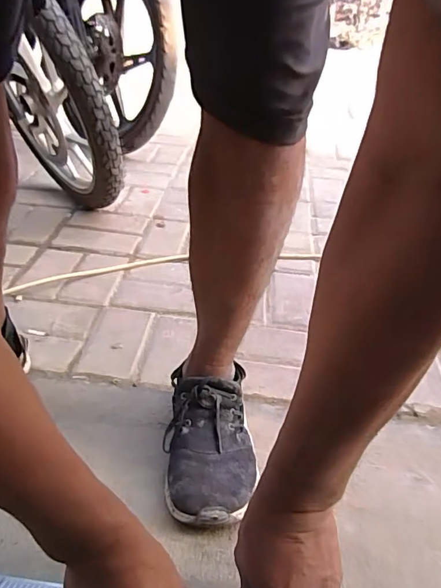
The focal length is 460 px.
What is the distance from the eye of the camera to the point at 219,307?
567 mm

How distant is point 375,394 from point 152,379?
53.1 centimetres

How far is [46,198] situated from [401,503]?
3.822 feet

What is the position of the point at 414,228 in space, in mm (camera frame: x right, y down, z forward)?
(95, -29, 245)

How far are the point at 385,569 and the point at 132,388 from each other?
1.464 feet

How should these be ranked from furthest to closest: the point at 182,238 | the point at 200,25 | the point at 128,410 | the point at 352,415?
the point at 182,238 > the point at 128,410 > the point at 200,25 > the point at 352,415

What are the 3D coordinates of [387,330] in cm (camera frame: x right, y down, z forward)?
(9.3, 2.3, 26.5)

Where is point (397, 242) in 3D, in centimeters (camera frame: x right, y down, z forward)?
(9.1, -2.3, 25.5)

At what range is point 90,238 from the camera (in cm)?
117.4

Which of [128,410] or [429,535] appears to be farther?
[128,410]

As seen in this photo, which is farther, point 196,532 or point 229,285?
point 229,285

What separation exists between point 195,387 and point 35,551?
25.8 centimetres

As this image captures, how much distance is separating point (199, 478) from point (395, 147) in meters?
0.40

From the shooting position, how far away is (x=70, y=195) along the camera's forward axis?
1.35 metres

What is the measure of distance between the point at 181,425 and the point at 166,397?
0.16 metres

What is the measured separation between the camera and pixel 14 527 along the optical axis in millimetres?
447

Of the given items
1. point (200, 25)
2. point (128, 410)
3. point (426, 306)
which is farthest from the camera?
point (128, 410)

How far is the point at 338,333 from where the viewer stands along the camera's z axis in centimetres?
29.3

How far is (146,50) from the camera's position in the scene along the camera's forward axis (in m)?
1.54

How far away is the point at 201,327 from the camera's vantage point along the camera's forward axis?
23.39 inches

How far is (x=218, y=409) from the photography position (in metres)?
0.57

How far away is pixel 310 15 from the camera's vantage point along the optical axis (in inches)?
16.42

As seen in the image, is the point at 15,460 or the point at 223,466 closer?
the point at 15,460
